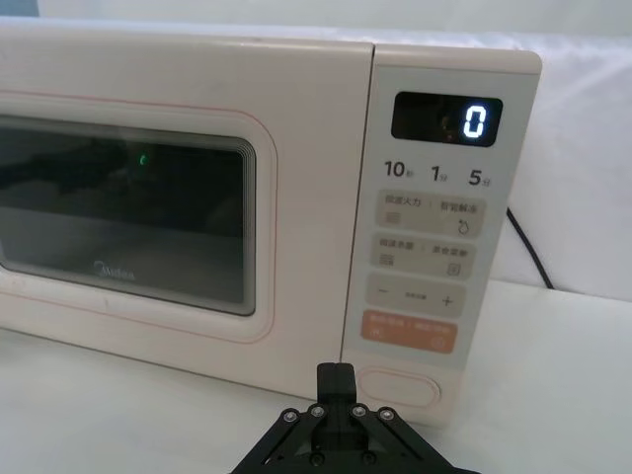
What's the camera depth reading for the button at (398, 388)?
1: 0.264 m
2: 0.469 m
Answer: 1: 0.264 m
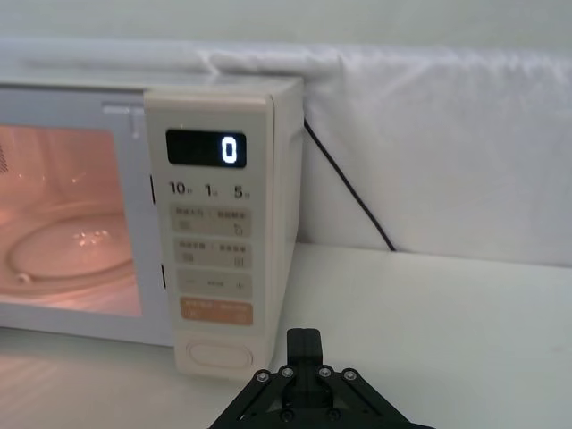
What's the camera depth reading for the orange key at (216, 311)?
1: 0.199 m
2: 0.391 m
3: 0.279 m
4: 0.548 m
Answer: 3: 0.279 m
